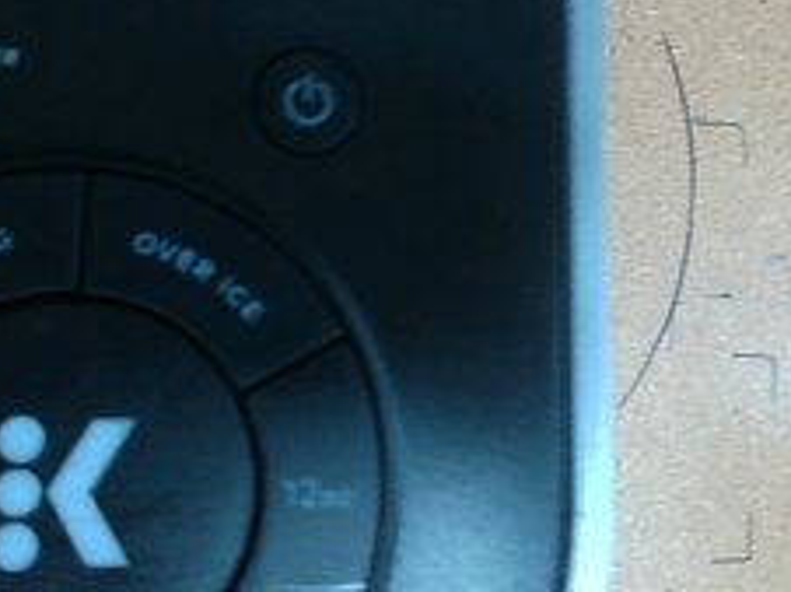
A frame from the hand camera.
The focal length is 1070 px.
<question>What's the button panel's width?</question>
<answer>Just about 0.5 inches.</answer>
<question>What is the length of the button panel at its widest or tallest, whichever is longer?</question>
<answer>Around 1.1 inches, longest side.</answer>
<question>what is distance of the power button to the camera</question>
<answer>The depth is 4.7 inches.</answer>
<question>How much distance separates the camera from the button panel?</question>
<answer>The camera is 4.5 inches from the button panel.</answer>
